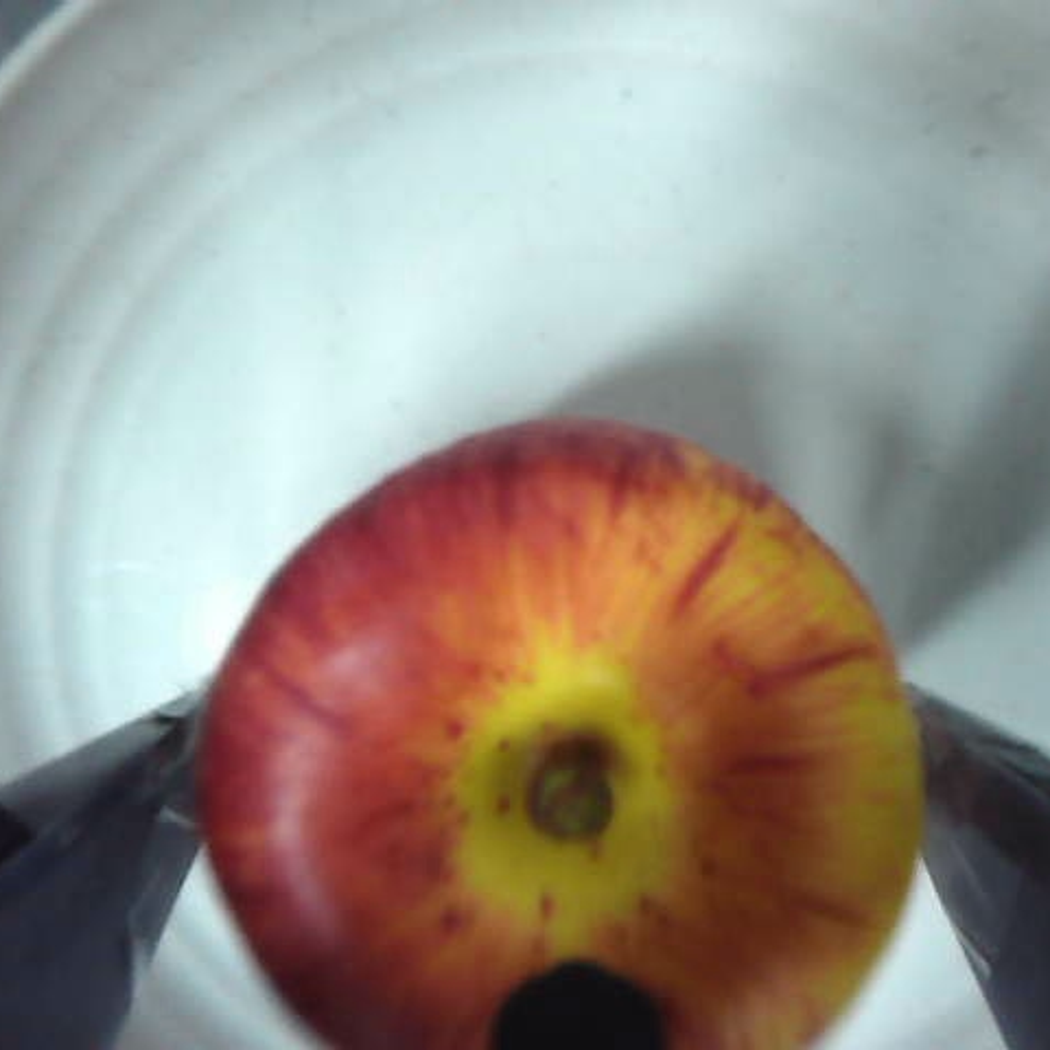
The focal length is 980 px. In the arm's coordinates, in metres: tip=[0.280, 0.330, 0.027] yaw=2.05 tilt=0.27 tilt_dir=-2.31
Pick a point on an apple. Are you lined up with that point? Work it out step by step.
Apple: at (565, 733)
Spot straight below the gripper: (561, 712)
Gap right in the image: about 0.005 m
Gap up in the image: about 0.014 m (measured in the arm's xy plane; from this camera angle, the point appears below the landing spot)
Image right, in the arm's axes = (cos(yaw), sin(yaw)) = (cos(2.05), sin(2.05)) = (-0.461, 0.887)
Image up, in the arm's axes = (-sin(yaw), cos(yaw)) = (-0.887, -0.461)
Move = gap right * image right + gap up * image up = 0.005 * (-0.461, 0.887) + 0.014 * (-0.887, -0.461) = (-0.015, -0.002) m
New position = tip + move = (0.280, 0.330) + (-0.015, -0.002) = (0.265, 0.328) m
Length of the move = sqrt((-0.015)^2 + (-0.002)^2) = 0.015 m
Lined up (within 0.02 m)? 0.015 < 0.02, so yes
